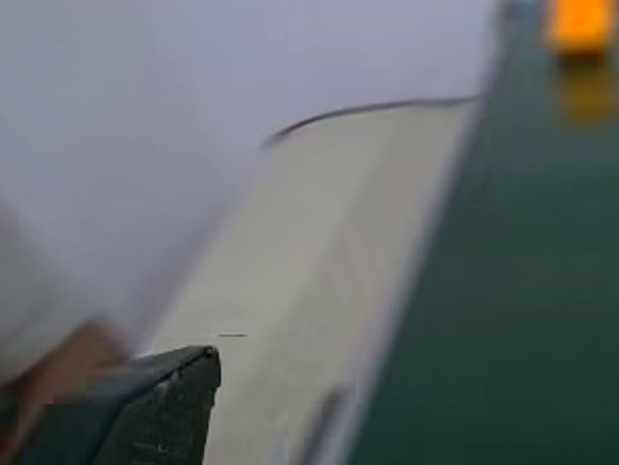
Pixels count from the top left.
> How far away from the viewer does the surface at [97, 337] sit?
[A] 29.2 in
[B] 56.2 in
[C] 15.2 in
[A] 29.2 in
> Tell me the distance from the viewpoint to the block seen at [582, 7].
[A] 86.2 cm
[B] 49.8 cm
[B] 49.8 cm
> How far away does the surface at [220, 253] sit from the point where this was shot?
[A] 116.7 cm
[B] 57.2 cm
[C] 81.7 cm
[B] 57.2 cm
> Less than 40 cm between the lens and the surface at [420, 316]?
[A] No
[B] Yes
[B] Yes
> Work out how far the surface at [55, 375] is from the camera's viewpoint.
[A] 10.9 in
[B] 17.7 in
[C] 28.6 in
[C] 28.6 in
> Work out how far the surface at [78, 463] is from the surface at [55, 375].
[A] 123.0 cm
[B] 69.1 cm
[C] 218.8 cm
[B] 69.1 cm
